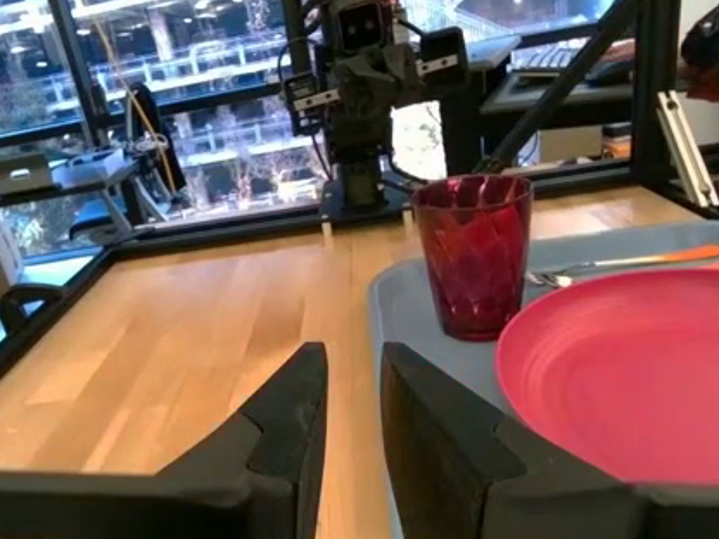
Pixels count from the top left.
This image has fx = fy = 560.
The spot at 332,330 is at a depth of 50.3 centimeters.
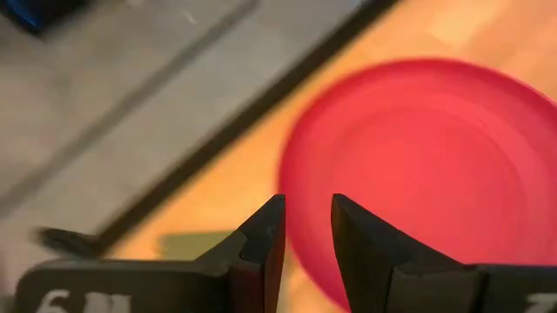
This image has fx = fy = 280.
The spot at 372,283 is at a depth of 6.8 centimeters.
